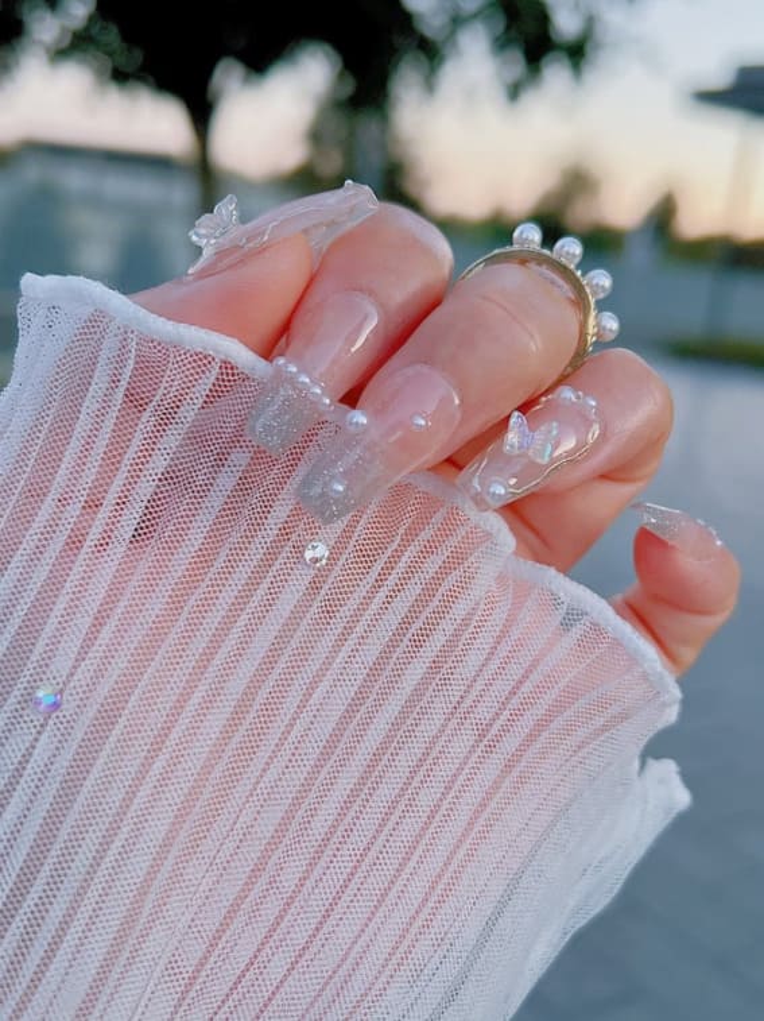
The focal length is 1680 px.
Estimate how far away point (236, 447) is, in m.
0.217
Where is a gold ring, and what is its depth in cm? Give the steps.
Position in the image: (570, 277)
Edge pixels: (512, 234), (616, 336)
Size in the image = sqrt((616 - 512)^2 + (336 - 234)^2) = 146 px
Actual size ≈ 2.0 cm
Depth = focal length * actual size / size in the image = 1680 * 2.0 / 146 = 23.0 cm
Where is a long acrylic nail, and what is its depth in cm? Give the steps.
Position in the image: (278, 225)
Edge pixels: (194, 243), (376, 201)
Size in the image = sqrt((376 - 194)^2 + (243 - 201)^2) = 187 px
Actual size ≈ 2.4 cm
Depth = focal length * actual size / size in the image = 1680 * 2.4 / 187 = 21.6 cm
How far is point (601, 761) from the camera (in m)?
0.240
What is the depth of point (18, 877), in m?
0.211
